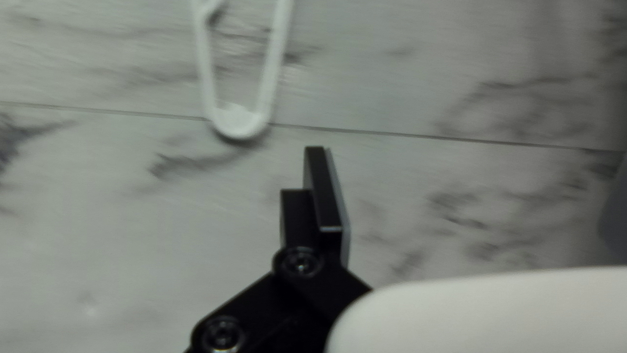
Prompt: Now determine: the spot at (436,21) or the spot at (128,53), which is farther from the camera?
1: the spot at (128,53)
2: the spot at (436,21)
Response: 2

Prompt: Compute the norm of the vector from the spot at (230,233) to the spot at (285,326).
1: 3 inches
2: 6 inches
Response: 2

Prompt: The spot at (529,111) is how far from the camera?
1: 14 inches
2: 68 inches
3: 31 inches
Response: 1

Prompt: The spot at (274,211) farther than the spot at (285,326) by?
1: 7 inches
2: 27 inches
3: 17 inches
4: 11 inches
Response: 1

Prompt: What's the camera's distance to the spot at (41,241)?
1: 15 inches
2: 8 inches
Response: 2

